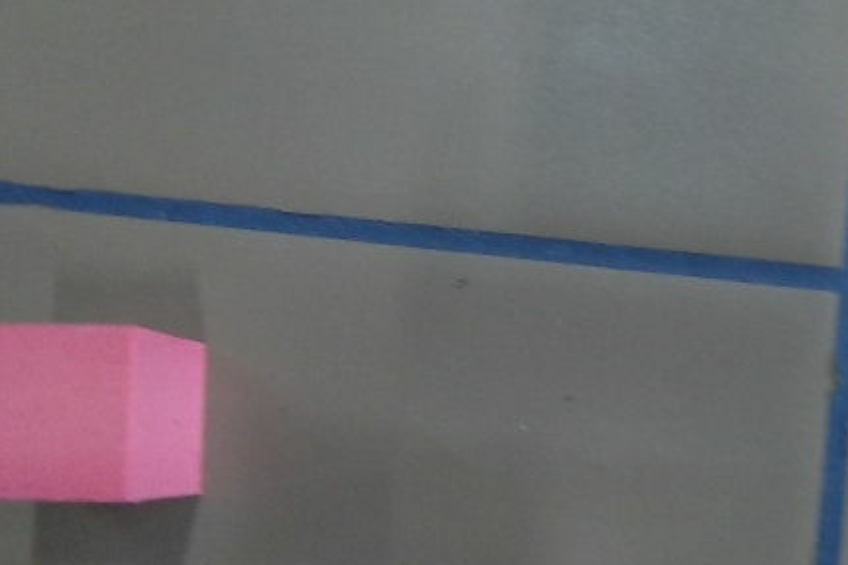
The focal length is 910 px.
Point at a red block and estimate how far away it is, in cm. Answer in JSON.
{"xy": [81, 410], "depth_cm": 31.7}
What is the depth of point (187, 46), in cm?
38.6
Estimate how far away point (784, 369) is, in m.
0.368
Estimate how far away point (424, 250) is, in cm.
37.7
